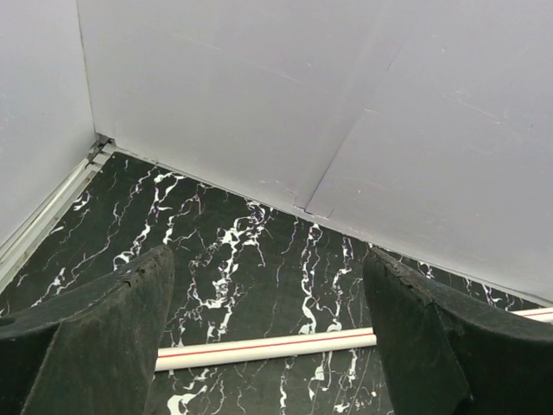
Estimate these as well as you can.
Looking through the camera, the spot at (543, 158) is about fifty-one centimetres away.
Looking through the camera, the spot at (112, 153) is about sixty-four centimetres away.
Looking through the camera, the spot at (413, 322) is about ten centimetres away.
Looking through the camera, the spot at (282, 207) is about sixty-six centimetres away.
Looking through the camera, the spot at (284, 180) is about sixty-three centimetres away.
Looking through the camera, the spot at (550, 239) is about sixty-one centimetres away.
